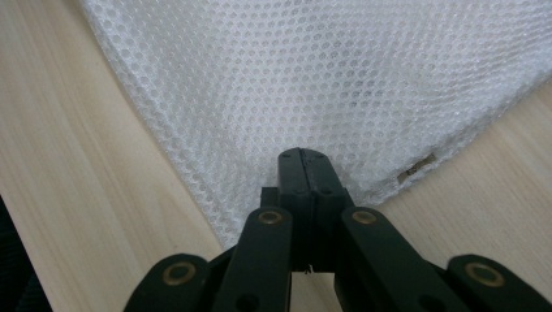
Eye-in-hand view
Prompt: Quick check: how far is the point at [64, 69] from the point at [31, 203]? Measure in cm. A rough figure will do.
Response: Looks like 6 centimeters.

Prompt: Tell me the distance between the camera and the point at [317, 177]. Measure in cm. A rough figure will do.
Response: I'd say 8 centimeters.

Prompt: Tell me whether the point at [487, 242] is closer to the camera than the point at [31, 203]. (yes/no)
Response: Yes.

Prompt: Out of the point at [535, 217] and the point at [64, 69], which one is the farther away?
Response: The point at [64, 69] is deeper.

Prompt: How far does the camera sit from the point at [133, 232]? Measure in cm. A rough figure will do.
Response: About 12 centimeters.

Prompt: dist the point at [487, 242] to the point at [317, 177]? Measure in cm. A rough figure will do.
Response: I'd say 7 centimeters.

